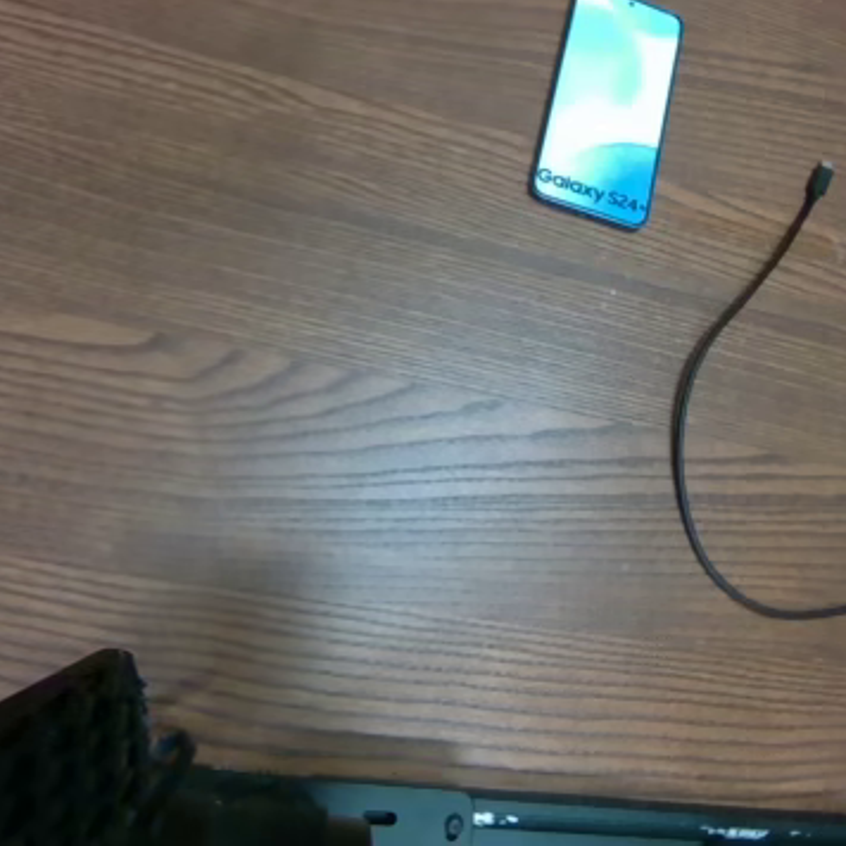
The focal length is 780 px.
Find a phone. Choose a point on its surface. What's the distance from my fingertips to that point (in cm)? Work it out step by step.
Where the fingertips would meet: at (512, 693), depth ≈ 9.5 cm
Phone: at (604, 124), depth ≈ 47.6 cm
Ahead = object depth - fingertip depth = 47.6 - 9.5 = 38.1 cm
Right of the fingertips ≈ 5.3 cm
Down from the fingertips ≈ -21.6 cm
Total distance = sqrt(ahead^2 + right^2 + down^2) = sqrt(38.1^2 + 5.3^2 + (-21.6)^2) = 44.1 cm
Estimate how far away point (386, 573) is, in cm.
40.3
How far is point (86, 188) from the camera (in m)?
0.395
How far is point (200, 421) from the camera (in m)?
0.391
